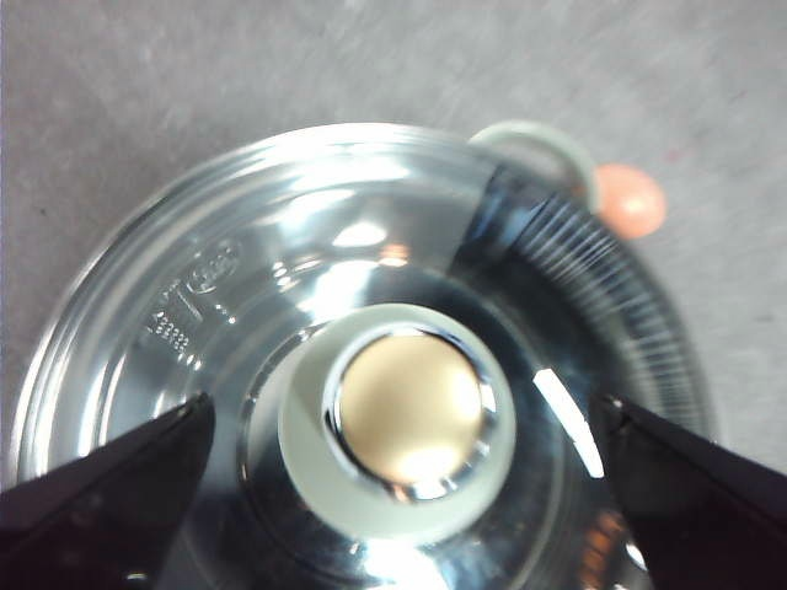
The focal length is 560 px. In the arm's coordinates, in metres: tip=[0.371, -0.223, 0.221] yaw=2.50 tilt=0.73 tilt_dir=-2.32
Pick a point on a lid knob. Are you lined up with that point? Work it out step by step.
Lid knob: at (400, 419)
Spot straight below the gripper: (397, 417)
Error right in the picture ≈ 0.001 m
Error up in the picture ≈ 0.000 m
Picture right, in the arm's axes = (cos(yaw), sin(yaw)) = (cos(2.50), sin(2.50)) = (-0.801, 0.598)
Picture up, in the arm's axes = (-sin(yaw), cos(yaw)) = (-0.598, -0.801)
Move = error right * picture right + error up * picture up = 0.001 * (-0.801, 0.598) + 0.000 * (-0.598, -0.801) = (-0.001, 0.001) m
Target = tip + move = (0.371, -0.223) + (-0.001, 0.001) = (0.370, -0.222) m
Distance to move = sqrt((-0.001)^2 + 0.001^2) = 0.001 m
Lined up (within 0.02 m)? 0.001 < 0.02, so yes
